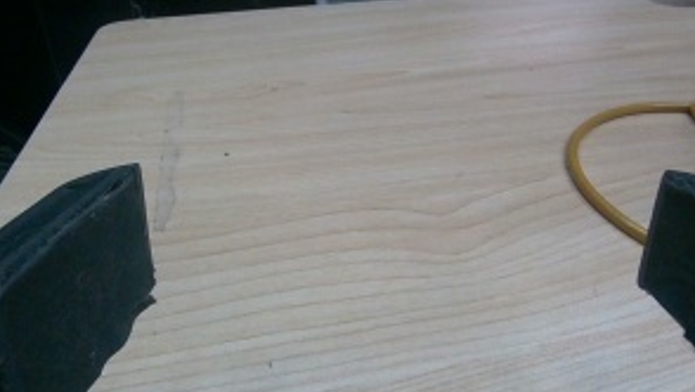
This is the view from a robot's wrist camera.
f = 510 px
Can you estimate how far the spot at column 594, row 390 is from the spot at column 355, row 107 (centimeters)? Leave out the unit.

20.9

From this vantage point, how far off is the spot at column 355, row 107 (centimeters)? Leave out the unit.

31.5

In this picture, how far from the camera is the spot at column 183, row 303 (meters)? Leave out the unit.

0.185

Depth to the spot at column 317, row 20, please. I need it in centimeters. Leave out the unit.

46.9

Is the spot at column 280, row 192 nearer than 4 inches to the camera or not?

no

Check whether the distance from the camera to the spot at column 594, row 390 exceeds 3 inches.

yes

